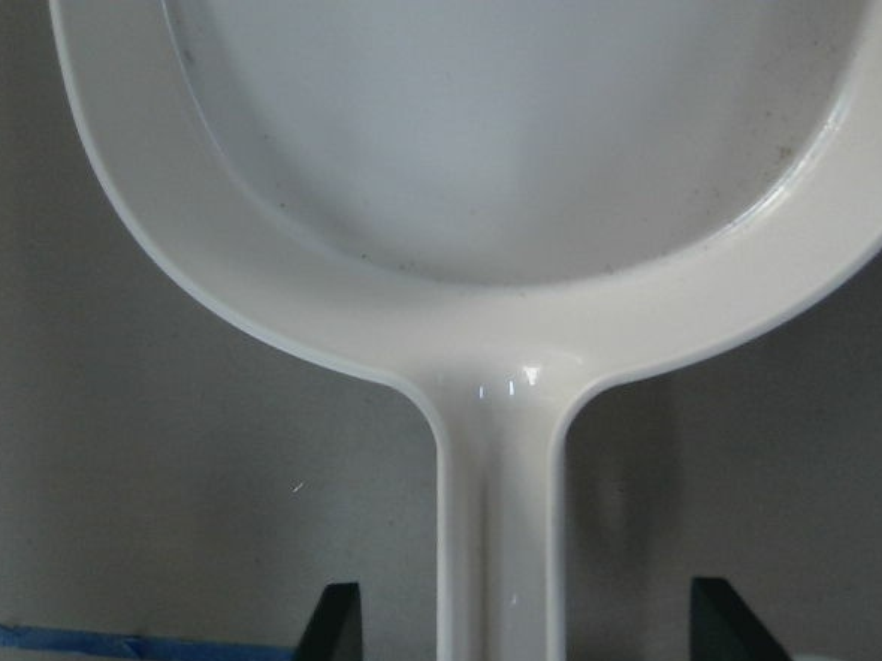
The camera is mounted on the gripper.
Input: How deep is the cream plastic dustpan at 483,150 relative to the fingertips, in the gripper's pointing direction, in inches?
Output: The cream plastic dustpan at 483,150: 2.5 in.
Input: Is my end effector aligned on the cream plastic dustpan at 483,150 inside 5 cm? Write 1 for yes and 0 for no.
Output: 0
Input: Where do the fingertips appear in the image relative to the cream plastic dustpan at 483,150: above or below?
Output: The fingertips appear below the cream plastic dustpan at 483,150 in the image.
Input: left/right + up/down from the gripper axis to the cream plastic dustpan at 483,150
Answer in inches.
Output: The gripper should go 0.3 in to the left and 4.5 in up.
